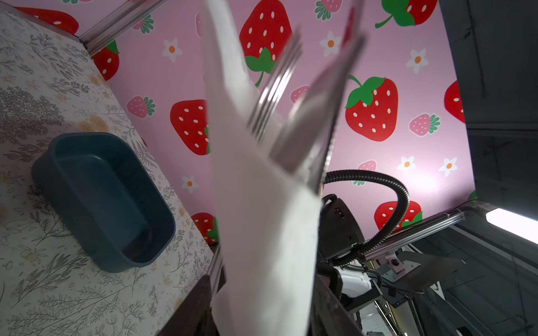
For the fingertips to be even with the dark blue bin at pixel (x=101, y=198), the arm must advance 26.2 centimetres.
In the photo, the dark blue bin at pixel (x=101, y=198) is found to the left of the gripper.
